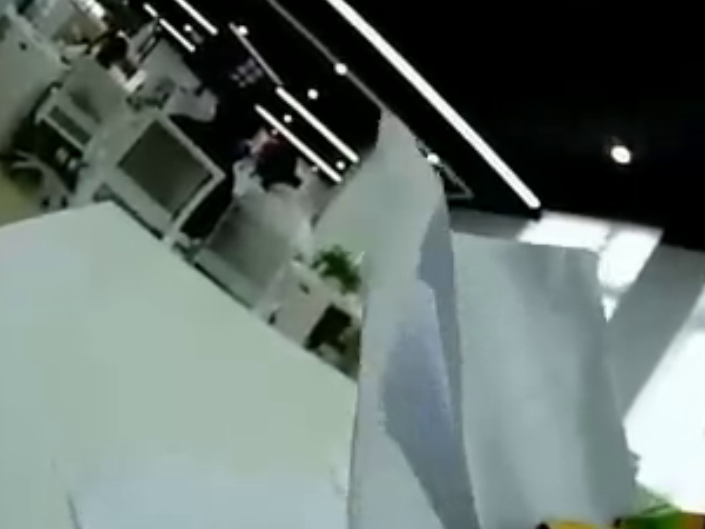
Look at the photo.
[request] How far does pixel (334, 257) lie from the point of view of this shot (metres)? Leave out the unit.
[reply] 3.86
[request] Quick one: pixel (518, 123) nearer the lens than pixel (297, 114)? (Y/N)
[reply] Y
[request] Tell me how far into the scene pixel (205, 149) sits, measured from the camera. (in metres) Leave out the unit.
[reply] 2.07
